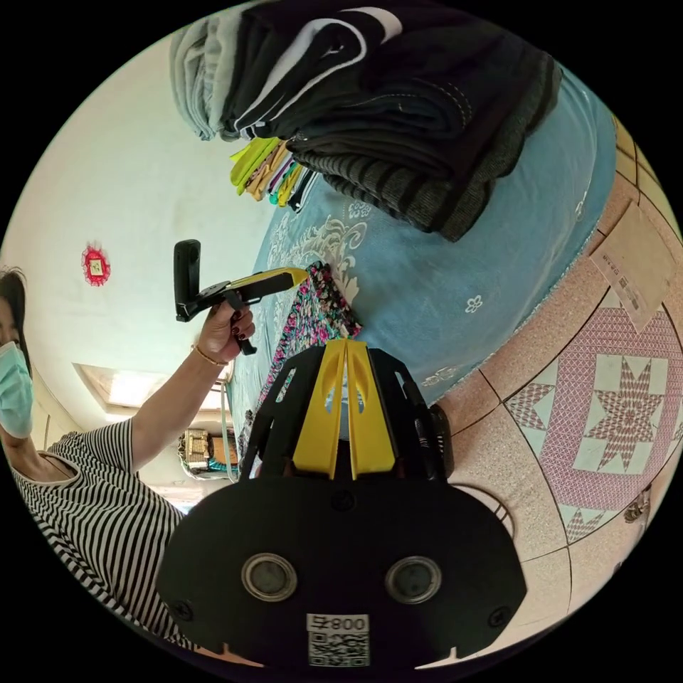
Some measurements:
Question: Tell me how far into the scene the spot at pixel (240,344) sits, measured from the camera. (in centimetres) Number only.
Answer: 29.7

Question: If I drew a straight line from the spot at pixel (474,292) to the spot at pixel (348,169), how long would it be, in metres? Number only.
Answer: 0.177

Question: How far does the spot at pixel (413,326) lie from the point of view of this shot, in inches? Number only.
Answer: 8.2

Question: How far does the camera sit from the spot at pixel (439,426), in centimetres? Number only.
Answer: 64.3

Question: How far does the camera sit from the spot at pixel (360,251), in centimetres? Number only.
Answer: 23.8

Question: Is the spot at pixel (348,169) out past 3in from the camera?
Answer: Yes.

